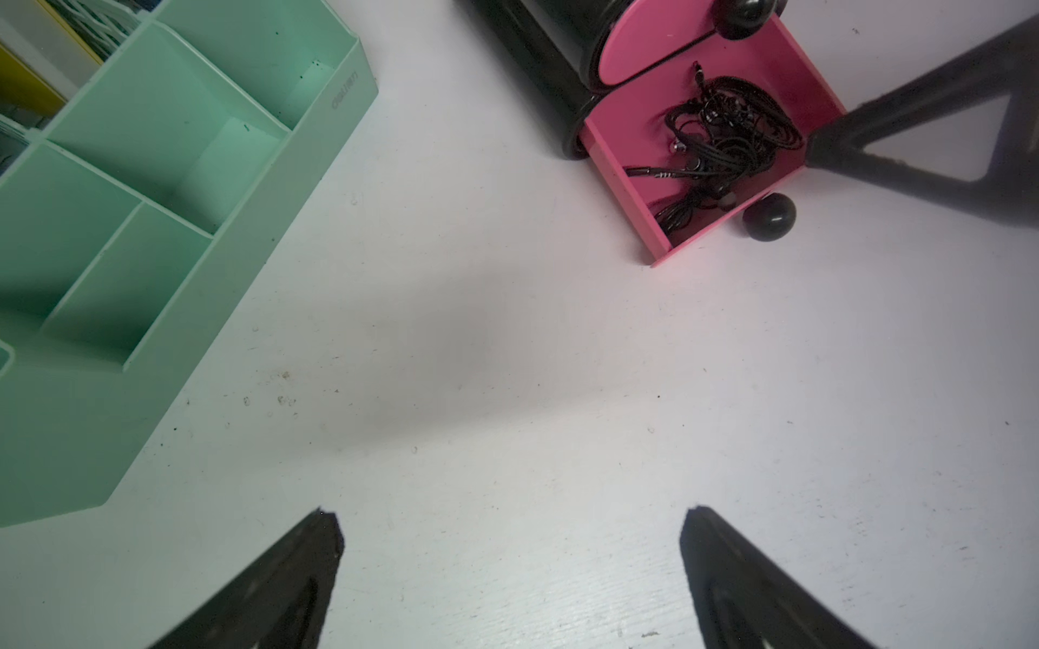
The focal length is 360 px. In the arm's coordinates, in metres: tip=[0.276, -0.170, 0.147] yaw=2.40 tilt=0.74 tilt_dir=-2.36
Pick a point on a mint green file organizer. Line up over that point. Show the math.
Mint green file organizer: pixel (207, 79)
Where the gripper would land: (504, 469)
Gap right in the picture: about -0.180 m
Gap up in the picture: about 0.215 m
Picture right, in the arm's axes = (cos(yaw), sin(yaw)) = (cos(2.40), sin(2.40)) = (-0.737, 0.675)
Picture up, in the arm's axes = (-sin(yaw), cos(yaw)) = (-0.675, -0.737)
Move = gap right * picture right + gap up * picture up = -0.180 * (-0.737, 0.675) + 0.215 * (-0.675, -0.737) = (-0.012, -0.280) m
Target = tip + move = (0.276, -0.170) + (-0.012, -0.280) = (0.264, -0.450) m
Length of the move = sqrt((-0.012)^2 + (-0.280)^2) = 0.280 m
Lined up before moving (within 0.02 m)? 0.280 >= 0.02, so no
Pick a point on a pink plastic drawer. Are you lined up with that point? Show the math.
Pink plastic drawer: pixel (625, 136)
Where the gripper would land: (504, 469)
Gap right in the picture: about 0.093 m
Gap up in the picture: about 0.225 m
Picture right, in the arm's axes = (cos(yaw), sin(yaw)) = (cos(2.40), sin(2.40)) = (-0.737, 0.675)
Picture up, in the arm's axes = (-sin(yaw), cos(yaw)) = (-0.675, -0.737)
Move = gap right * picture right + gap up * picture up = 0.093 * (-0.737, 0.675) + 0.225 * (-0.675, -0.737) = (-0.220, -0.103) m
Target = tip + move = (0.276, -0.170) + (-0.220, -0.103) = (0.056, -0.273) m
Length of the move = sqrt((-0.220)^2 + (-0.103)^2) = 0.243 m
Lined up (within 0.02 m)? 0.243 >= 0.02, so no
